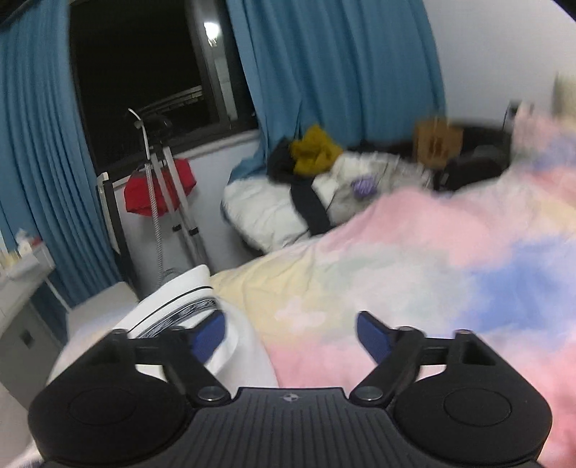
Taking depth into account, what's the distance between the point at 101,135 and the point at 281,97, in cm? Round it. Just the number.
113
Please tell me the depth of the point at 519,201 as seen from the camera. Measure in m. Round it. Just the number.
0.54
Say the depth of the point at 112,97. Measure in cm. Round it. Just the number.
118
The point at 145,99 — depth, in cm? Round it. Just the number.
127
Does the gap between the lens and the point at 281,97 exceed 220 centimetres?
no
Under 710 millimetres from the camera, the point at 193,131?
no
